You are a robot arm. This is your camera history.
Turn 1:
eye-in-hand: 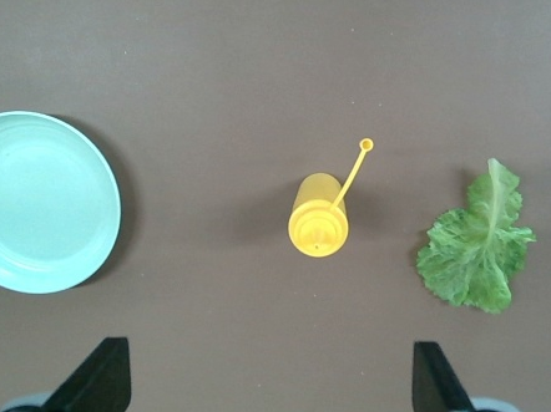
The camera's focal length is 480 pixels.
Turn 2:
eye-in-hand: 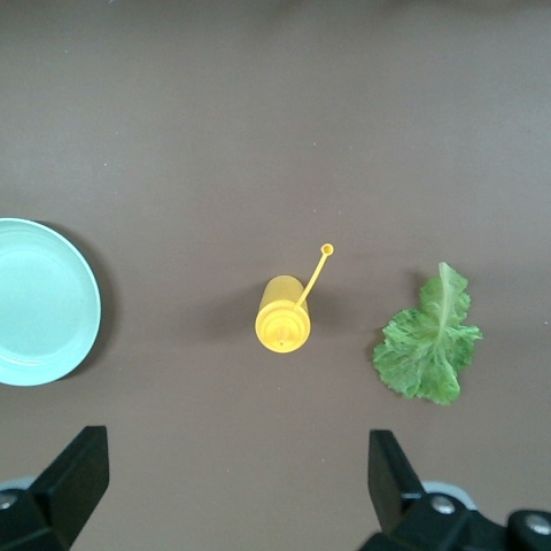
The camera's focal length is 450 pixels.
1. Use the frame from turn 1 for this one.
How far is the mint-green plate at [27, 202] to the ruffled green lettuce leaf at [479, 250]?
about 49.2 cm
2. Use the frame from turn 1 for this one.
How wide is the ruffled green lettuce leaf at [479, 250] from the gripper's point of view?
about 10.3 cm
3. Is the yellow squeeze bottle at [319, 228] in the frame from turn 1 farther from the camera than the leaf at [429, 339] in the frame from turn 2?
no
